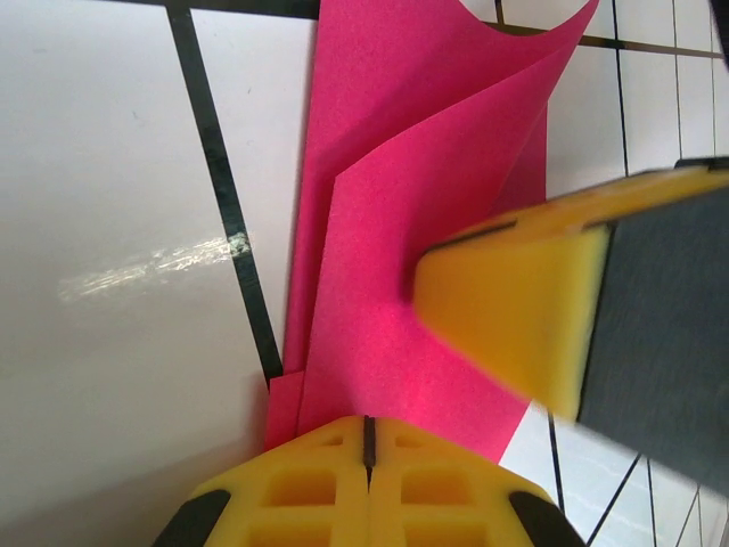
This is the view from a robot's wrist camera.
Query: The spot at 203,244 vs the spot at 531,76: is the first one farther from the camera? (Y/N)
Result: N
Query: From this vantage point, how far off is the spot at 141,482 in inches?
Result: 2.7 inches
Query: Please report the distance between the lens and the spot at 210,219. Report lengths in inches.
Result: 2.9 inches
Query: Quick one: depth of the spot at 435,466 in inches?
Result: 2.8 inches
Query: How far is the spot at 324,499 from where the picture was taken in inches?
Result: 2.9 inches
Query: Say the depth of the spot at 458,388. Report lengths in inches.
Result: 4.7 inches
